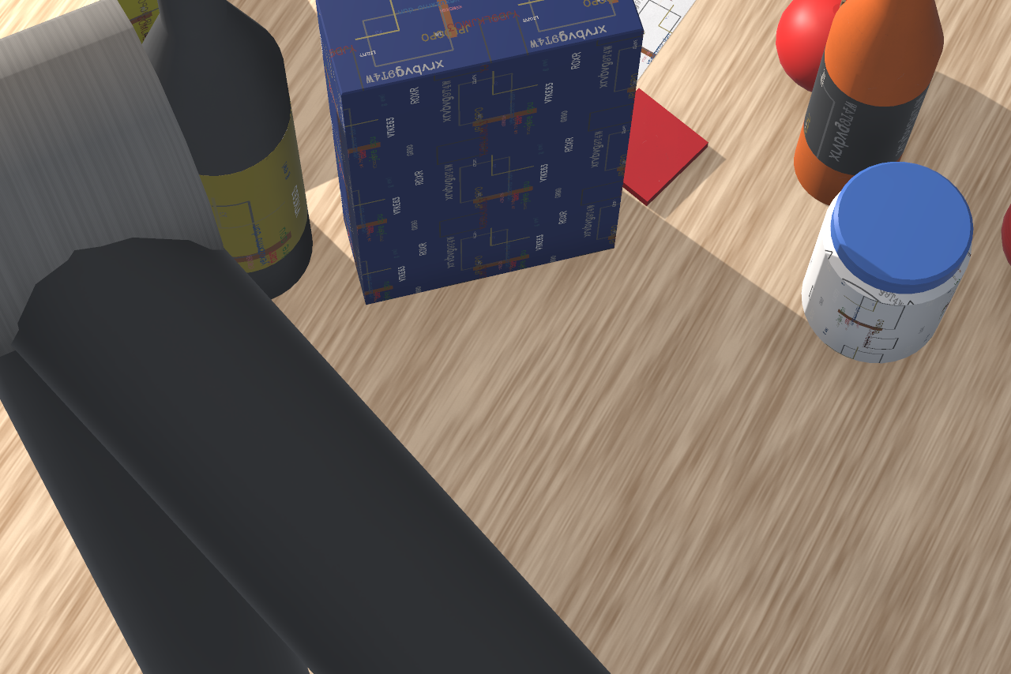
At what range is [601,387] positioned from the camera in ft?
3.678

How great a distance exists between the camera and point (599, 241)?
3.753 ft

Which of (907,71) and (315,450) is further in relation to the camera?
(907,71)

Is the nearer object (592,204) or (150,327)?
(150,327)

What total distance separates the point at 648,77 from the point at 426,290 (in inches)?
7.74

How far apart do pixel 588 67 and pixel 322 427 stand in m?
0.522

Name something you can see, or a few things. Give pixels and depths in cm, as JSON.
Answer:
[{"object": "tile", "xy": [657, 148], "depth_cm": 118.0}, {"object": "jar", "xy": [887, 262], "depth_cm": 104.2}]

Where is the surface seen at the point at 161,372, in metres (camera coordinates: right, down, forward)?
(-0.081, 0.008, 0.468)

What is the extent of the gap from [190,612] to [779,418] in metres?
0.549

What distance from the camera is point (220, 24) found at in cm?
93.3

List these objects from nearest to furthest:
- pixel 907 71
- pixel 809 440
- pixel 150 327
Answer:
pixel 150 327
pixel 907 71
pixel 809 440

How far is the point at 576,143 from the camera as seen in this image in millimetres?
1033

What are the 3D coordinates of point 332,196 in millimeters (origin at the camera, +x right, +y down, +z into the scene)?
(-102, -83, 1170)

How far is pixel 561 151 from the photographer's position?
1.037 meters

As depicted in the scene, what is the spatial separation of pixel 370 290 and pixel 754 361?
0.726 ft

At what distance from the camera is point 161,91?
0.465 metres

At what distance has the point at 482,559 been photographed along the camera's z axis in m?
0.487

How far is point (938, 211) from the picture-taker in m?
1.055
